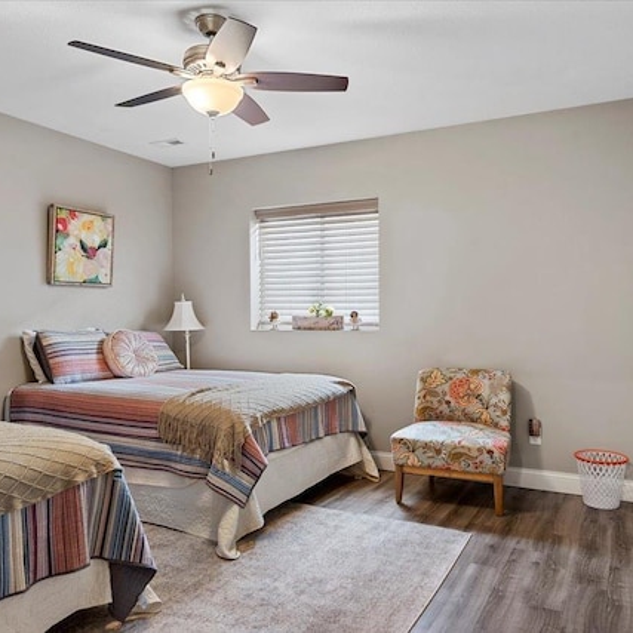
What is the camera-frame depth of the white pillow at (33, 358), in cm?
409.8
